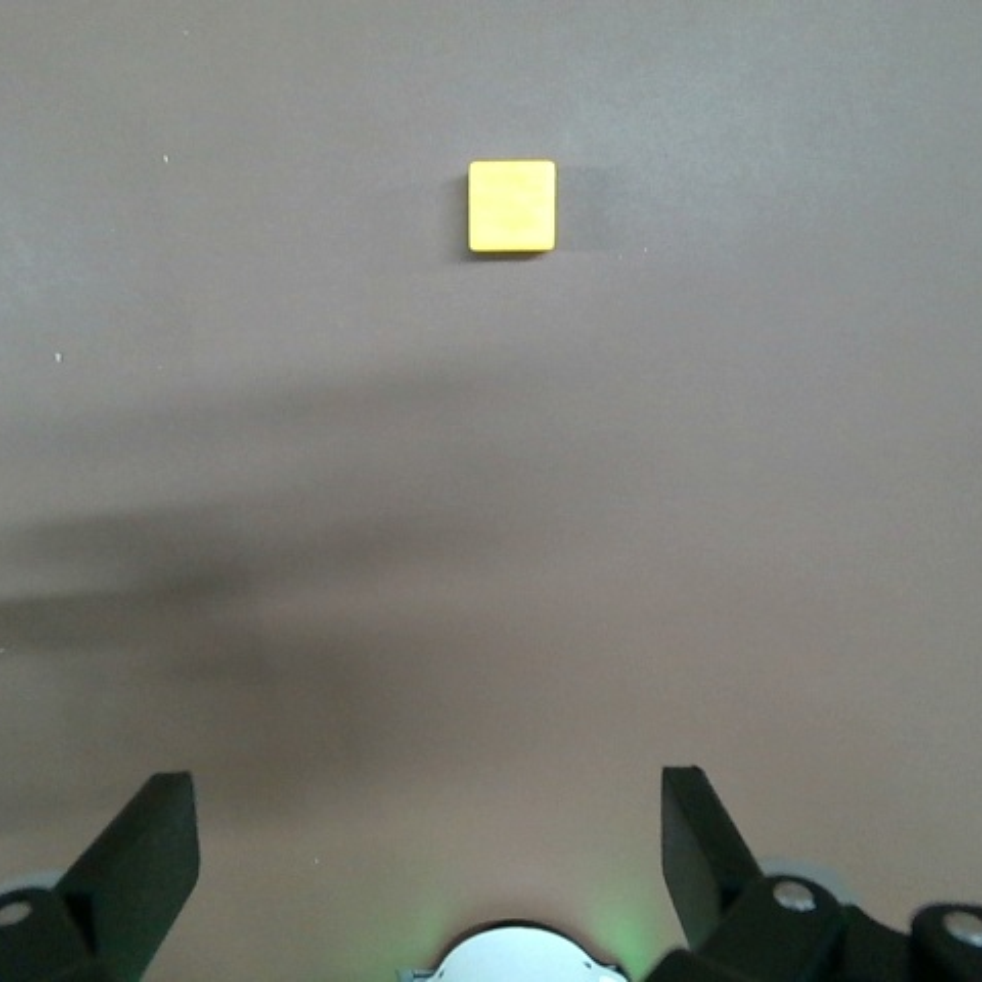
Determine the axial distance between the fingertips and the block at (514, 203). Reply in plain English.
The forward distance from the fingertips along the approach axis to the block at (514, 203) is 32.1 centimetres.
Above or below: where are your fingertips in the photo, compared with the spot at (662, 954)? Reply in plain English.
The fingertips appear above the spot at (662, 954) in the photo.
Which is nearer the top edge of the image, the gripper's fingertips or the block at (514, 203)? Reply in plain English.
The block at (514, 203) is nearer the top of the image than the gripper's fingertips.
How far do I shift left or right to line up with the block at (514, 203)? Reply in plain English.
The lateral shift required before the jaws line up with the block at (514, 203) is 3.3 centimetres right.
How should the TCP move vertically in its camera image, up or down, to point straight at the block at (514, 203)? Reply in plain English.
Per the wrist feed, pointing the jaws at the block at (514, 203) needs a move up.
